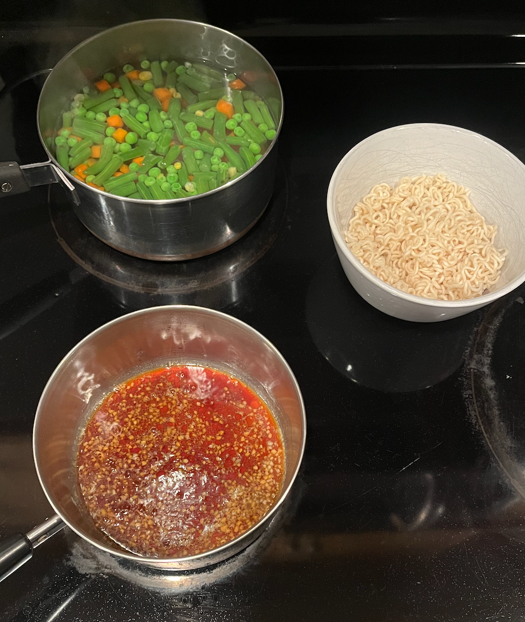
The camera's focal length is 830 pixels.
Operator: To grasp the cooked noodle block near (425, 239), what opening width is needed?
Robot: 11.1 cm
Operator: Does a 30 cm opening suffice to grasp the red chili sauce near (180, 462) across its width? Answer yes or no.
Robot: yes
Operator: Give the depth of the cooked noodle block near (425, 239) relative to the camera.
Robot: 58.6 cm
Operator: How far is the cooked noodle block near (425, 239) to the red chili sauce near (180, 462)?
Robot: 23.1 cm
